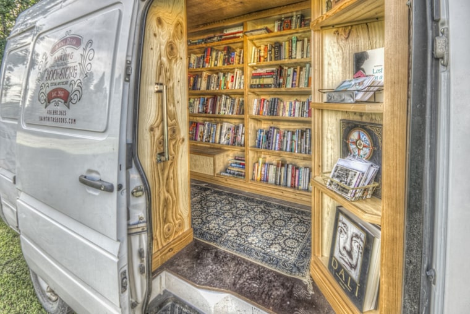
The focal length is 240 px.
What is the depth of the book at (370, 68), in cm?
111.0
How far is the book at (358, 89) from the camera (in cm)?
105.0
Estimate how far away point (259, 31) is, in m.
2.897
